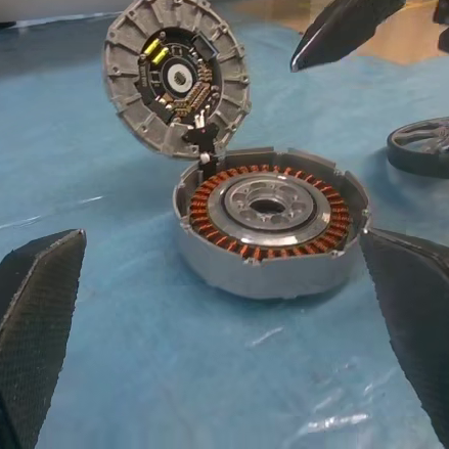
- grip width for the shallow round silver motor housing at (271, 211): 8 cm.
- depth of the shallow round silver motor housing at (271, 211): 19 cm.
